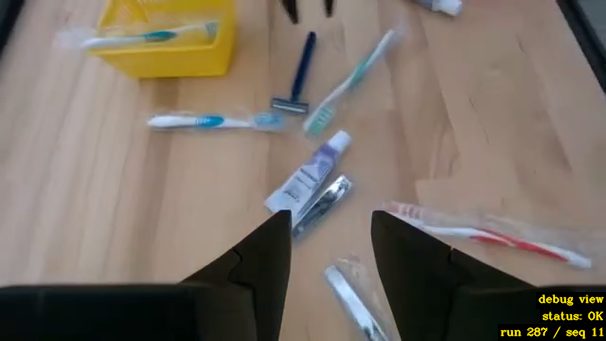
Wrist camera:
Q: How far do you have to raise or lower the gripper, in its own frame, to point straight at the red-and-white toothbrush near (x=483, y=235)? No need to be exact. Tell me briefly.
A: 8 centimetres down in the tool frame.
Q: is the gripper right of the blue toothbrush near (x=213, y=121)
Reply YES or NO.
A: YES.
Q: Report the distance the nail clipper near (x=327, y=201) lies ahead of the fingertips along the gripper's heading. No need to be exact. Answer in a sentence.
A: The nail clipper near (x=327, y=201) is 16 centimetres ahead.
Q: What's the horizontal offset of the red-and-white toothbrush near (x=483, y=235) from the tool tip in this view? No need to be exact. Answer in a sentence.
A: That's 14 centimetres to the right.
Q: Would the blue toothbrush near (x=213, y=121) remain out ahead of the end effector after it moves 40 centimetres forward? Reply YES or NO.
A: NO.
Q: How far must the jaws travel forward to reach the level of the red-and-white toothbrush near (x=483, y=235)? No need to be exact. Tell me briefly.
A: Roughly 12 centimetres ahead of the tips.
